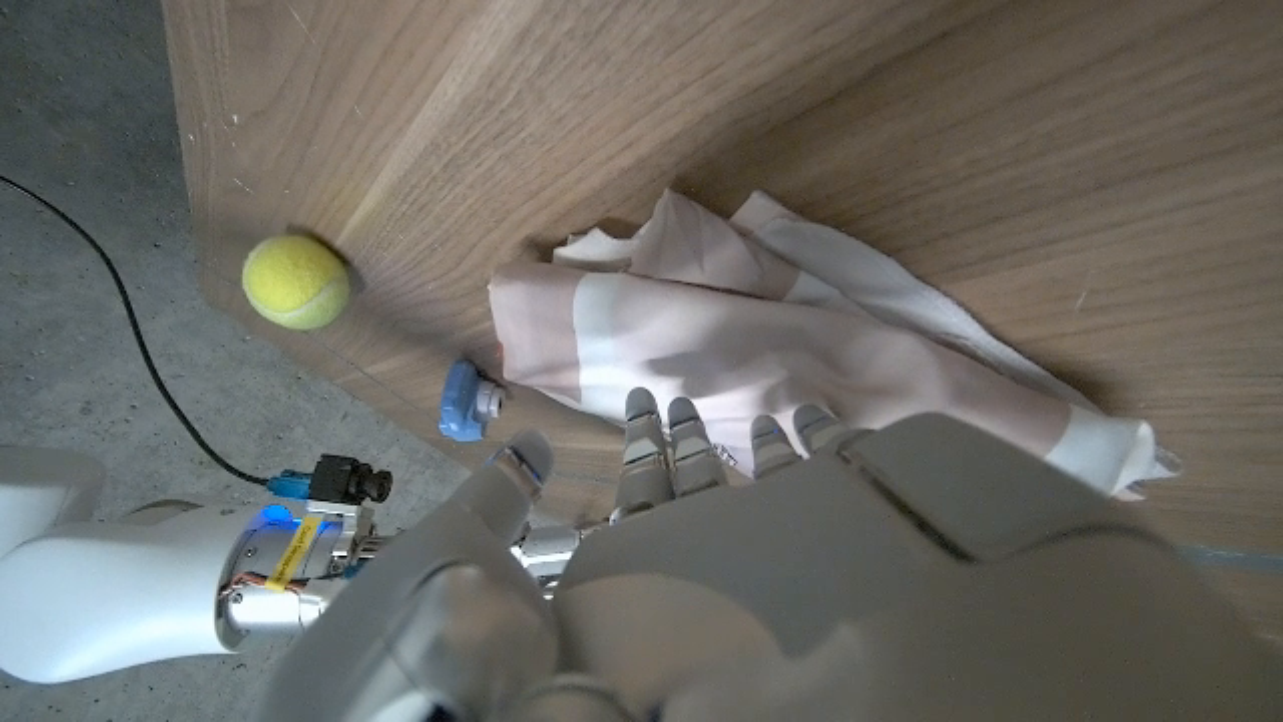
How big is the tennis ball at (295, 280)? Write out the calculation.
True size: about 7.7 cm
Endpoints: (262, 314), (327, 249)
Size in the image = sqrt((327 - 262)^2 + (314 - 249)^2) = 92 px
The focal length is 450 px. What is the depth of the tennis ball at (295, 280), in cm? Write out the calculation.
Distance from the camera = focal length * true size / size in the image = 450 * 7.7 / 92 = 37.7 cm
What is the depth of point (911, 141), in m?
0.140
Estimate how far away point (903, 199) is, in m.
0.155
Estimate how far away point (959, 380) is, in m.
0.160
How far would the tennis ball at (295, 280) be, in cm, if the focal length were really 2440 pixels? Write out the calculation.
Distance from the camera = focal length * true size / size in the image = 2440 * 7.7 / 92 = 204.2 cm
